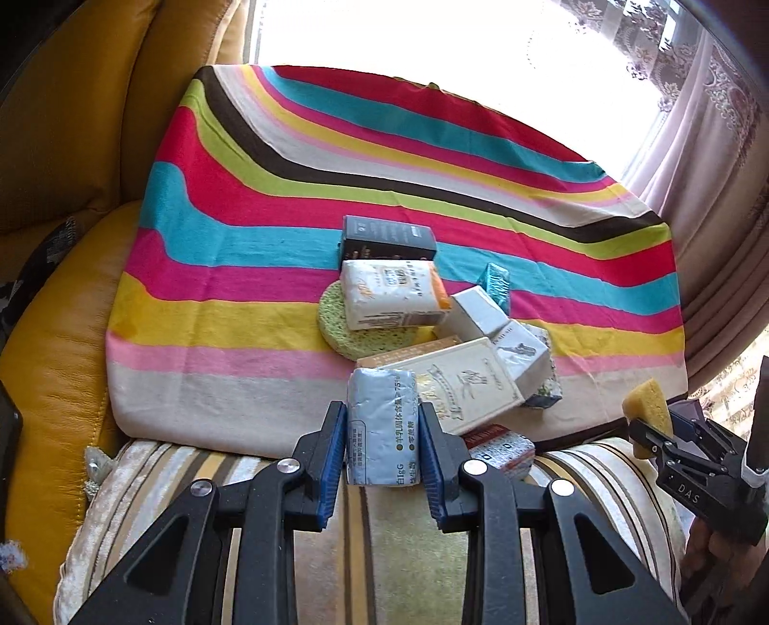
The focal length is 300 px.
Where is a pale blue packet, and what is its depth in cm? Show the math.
Position in the image: (383, 400)
Edges: (348, 427), (417, 427)
Size in the image = 417 − 348 = 69 px
True size ≈ 2.5 cm
Depth = focal length × true size / size in the image = 300 × 2.5 / 69 = 10.9 cm
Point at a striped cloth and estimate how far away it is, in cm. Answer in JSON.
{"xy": [265, 155], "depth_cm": 32.3}
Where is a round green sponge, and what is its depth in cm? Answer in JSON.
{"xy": [353, 343], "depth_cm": 20.7}
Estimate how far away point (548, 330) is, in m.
0.283
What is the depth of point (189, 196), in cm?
22.7
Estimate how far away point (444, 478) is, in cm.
7.3
